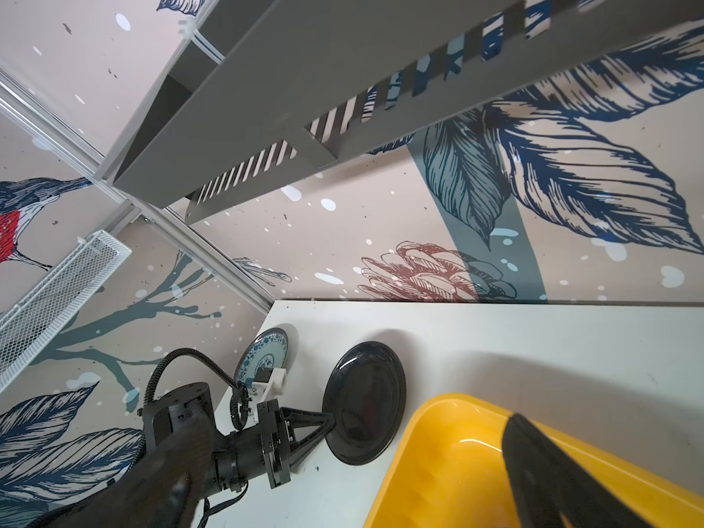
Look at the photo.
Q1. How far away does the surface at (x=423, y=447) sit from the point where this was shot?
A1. Around 31.1 cm

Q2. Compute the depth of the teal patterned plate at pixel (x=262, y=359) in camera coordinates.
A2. Around 63.6 cm

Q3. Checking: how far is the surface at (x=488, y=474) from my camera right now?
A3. Around 30.2 cm

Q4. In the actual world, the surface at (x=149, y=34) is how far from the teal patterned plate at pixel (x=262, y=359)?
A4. Around 52.8 cm

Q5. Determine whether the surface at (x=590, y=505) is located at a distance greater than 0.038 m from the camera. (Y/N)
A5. Y

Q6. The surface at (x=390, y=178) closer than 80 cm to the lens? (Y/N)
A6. Y

